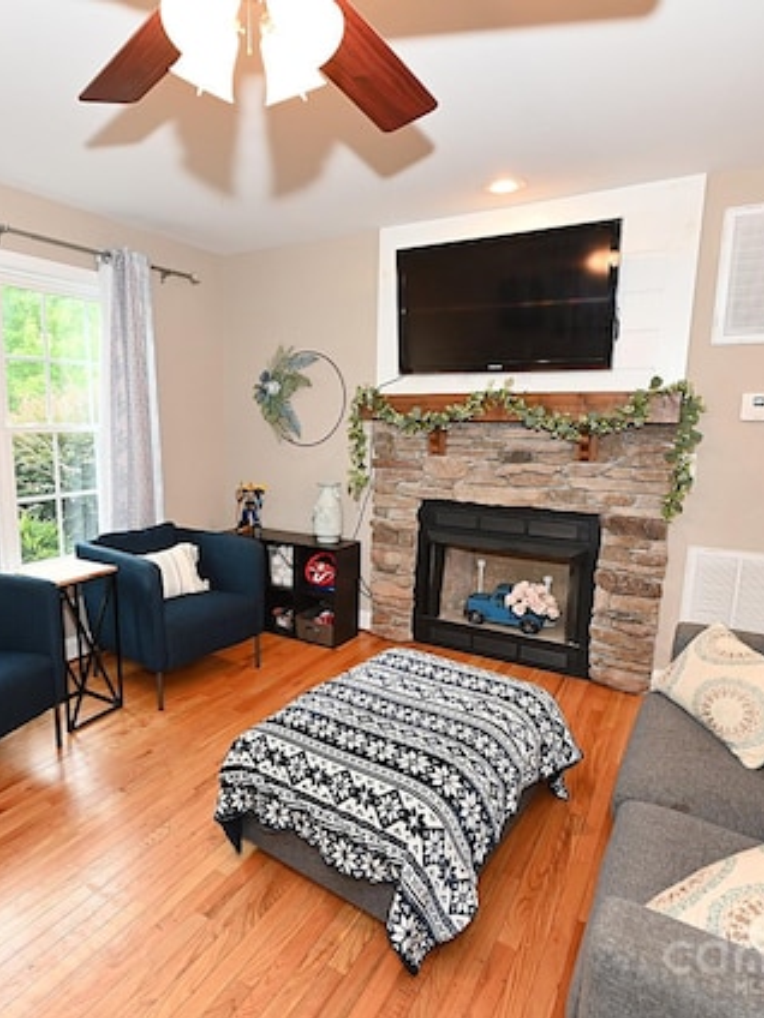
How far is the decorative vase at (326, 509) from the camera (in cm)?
375.2
